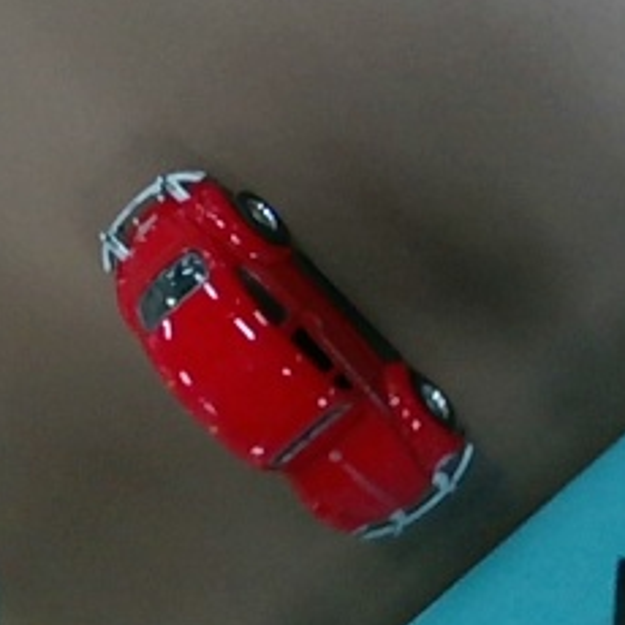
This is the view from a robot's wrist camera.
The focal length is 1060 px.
Please work out how wide the red beetle toy located at (254,341) is. (Unit: millimeters) Roughly is fine.

The physical width of the red beetle toy located at (254,341) comes out to 49 millimeters.

What is the longest measurement of the red beetle toy located at (254,341)? (Unit: millimeters) Roughly is fine.

Along its longest axis, the red beetle toy located at (254,341) measures 112 millimeters.

